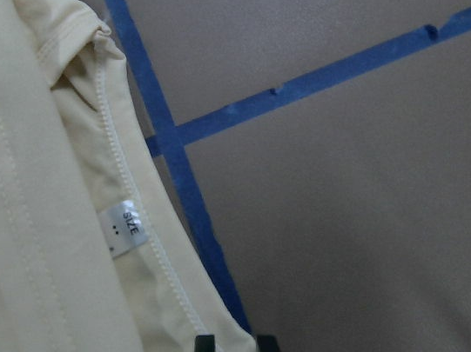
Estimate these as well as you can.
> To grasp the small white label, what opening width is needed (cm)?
1.8 cm.
